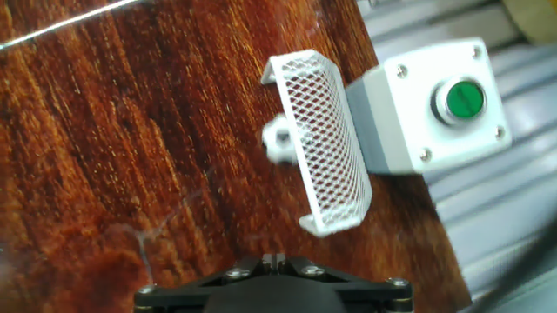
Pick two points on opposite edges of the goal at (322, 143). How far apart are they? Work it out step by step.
Real span ≈ 11.0 cm
Opposite edges: (305, 51), (340, 231)
Span in pixels = √((340 − 305)² + (231 − 51)²) = 183 px
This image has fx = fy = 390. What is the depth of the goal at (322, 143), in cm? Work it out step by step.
Distance from the camera = focal length × real span / span in pixels = 390 × 11.0 / 183 = 23.4 cm
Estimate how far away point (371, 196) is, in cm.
30.0
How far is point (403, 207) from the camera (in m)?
0.308
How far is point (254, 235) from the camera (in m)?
0.288
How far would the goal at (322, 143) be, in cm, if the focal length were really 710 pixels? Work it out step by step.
Distance from the camera = focal length × real span / span in pixels = 710 × 11.0 / 183 = 42.7 cm
